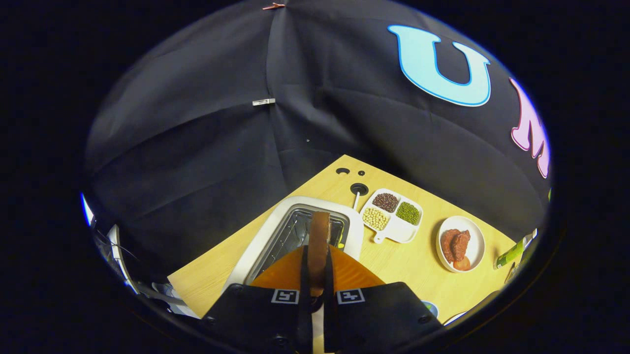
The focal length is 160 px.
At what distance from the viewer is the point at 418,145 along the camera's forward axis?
436 millimetres

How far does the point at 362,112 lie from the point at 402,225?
430 millimetres

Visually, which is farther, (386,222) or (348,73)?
(348,73)

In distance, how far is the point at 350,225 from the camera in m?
0.18

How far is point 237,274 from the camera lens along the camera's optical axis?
126 mm

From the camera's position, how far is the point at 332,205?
0.685 feet

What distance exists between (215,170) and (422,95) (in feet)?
2.60

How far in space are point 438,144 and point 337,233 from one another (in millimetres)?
451

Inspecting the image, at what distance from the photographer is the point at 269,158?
2.534 feet

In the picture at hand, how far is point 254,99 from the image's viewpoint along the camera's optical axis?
0.56 metres

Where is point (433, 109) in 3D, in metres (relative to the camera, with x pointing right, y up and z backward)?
(0.331, 0.246, -0.332)

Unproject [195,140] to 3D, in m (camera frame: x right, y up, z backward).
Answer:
(-0.450, 0.177, -0.435)

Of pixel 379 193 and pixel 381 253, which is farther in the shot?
pixel 379 193

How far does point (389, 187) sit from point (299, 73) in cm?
61.9

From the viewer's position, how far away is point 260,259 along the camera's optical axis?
148 mm

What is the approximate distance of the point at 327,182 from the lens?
1.608 ft

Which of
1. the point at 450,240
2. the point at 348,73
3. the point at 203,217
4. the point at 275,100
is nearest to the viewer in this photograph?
the point at 450,240
